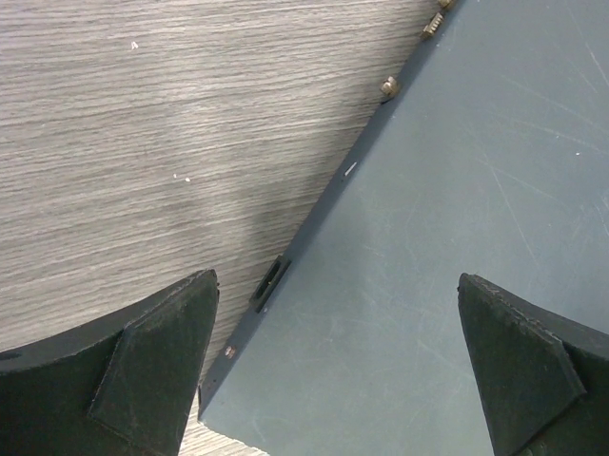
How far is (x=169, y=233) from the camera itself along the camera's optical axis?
0.228 m

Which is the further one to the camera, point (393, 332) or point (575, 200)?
point (575, 200)

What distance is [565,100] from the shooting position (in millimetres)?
240

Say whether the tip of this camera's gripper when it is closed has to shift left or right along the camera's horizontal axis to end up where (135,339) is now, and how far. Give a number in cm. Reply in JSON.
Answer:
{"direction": "left", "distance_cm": 4.9}

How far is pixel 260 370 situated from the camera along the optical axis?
200 mm

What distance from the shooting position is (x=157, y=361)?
10.5 centimetres

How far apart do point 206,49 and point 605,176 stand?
260mm

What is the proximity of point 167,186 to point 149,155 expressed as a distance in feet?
0.060

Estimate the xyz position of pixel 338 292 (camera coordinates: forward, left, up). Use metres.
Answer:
(0.208, -0.018, -0.033)

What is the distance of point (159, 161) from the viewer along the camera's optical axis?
0.737 ft

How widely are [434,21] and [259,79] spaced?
11.4cm

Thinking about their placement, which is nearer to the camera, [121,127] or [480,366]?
[480,366]

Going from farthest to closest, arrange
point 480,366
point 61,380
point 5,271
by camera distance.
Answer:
point 5,271 → point 480,366 → point 61,380

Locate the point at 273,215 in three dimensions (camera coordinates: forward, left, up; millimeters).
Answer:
(242, 17, 7)

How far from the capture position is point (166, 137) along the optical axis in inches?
8.84

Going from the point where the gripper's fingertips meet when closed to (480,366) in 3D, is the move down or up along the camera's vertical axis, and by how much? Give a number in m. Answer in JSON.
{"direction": "down", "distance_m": 0.024}

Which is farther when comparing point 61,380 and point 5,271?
point 5,271

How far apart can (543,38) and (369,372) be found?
0.220 m

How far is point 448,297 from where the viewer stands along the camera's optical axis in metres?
0.225

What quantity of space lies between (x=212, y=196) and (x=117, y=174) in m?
0.048

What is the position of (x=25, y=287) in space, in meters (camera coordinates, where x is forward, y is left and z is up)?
(0.212, 0.135, -0.029)

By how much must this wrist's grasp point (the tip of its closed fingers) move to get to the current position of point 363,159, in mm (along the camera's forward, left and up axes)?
(61, -19, 54)

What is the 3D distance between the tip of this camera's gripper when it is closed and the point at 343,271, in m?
0.060

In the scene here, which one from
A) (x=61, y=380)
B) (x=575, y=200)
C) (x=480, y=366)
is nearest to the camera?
(x=61, y=380)

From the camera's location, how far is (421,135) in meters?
0.215

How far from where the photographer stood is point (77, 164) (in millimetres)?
215

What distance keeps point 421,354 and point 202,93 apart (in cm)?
18.7
